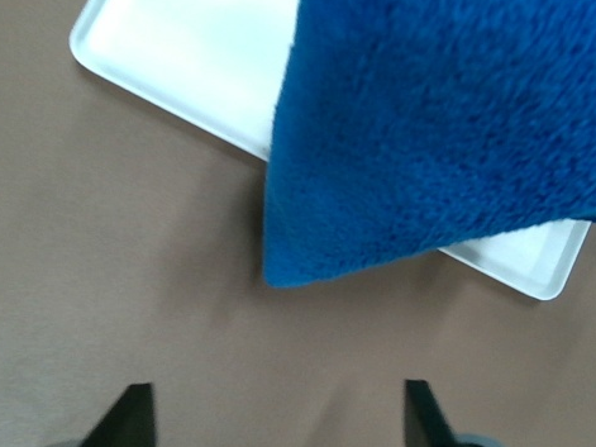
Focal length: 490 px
Q: Where in the image do you see the towel, and how far from the camera (in cm)? Don't guess: give "None" if it isn't shown.
A: [499, 81], 8.1 cm
Q: Please compute the straight-line distance between pixel [384, 96] and pixel [476, 408]. (in cm)
A: approx. 19.0 cm
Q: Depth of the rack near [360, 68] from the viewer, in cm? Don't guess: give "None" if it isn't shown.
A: None
Q: what's the real distance the tray near [182, 28] to pixel [24, 262]
(in cm)
Don't guess: give "None" if it isn't shown.
A: approx. 11.2 cm
